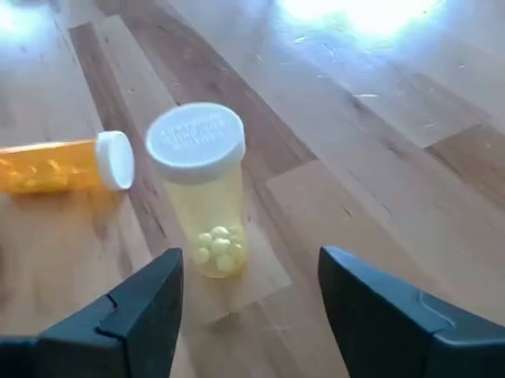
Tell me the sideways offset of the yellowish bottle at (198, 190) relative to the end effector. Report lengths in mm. 17 left
